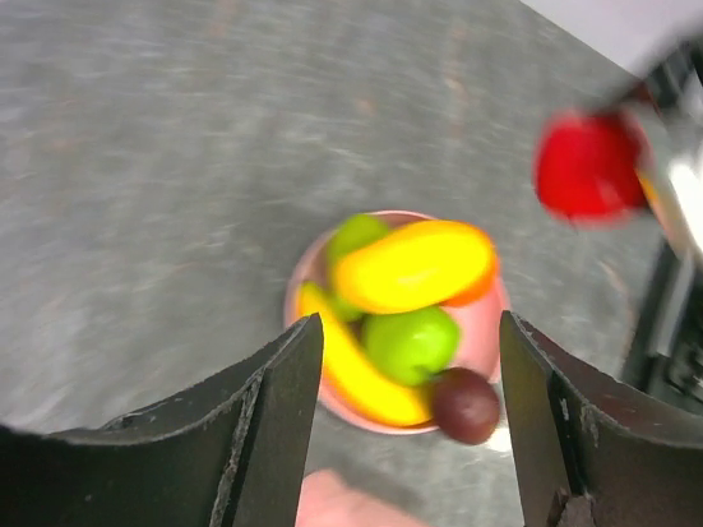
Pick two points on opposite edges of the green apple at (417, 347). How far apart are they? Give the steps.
Actual size ≈ 7.6 cm
Edges: (364, 354), (458, 342)
Size in pixels = √((458 - 364)² + (354 - 342)²) = 95 px
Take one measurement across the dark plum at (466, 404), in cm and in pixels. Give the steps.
Actual size ≈ 5.8 cm
Edges: (466, 368), (466, 444)
Size in pixels = 444 - 368 = 76 px
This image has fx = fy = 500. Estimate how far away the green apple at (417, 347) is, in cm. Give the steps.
Depth = focal length · actual size / size in pixels = 500 · 7.6 / 95 = 40.0 cm
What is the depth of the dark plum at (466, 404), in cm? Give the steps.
Depth = focal length · actual size / size in pixels = 500 · 5.8 / 76 = 38.2 cm
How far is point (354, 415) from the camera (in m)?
0.405
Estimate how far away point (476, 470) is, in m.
0.445
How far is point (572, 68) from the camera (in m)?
0.629
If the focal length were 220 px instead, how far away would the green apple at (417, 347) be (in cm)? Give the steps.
Depth = focal length · actual size / size in pixels = 220 · 7.6 / 95 = 17.6 cm
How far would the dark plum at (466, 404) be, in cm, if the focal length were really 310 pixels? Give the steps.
Depth = focal length · actual size / size in pixels = 310 · 5.8 / 76 = 23.7 cm
